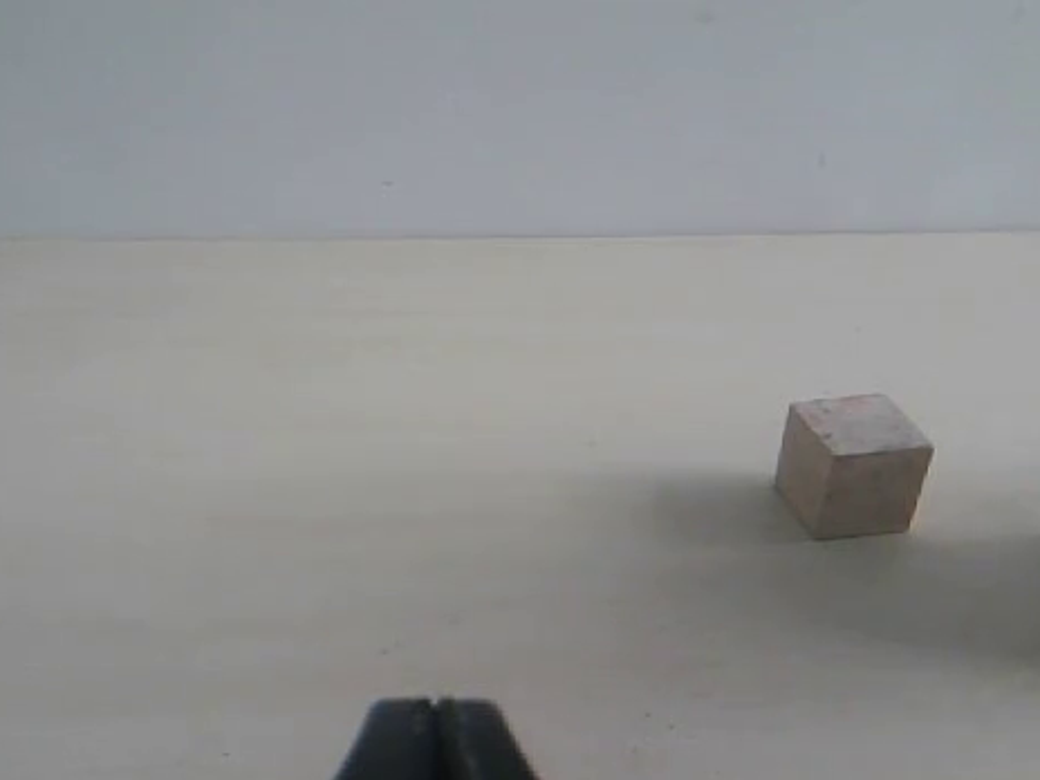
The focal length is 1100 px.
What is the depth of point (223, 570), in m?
0.416
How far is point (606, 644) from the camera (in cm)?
38.2
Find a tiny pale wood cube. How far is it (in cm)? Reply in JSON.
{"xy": [852, 465], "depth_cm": 40.9}
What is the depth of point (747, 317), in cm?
58.2
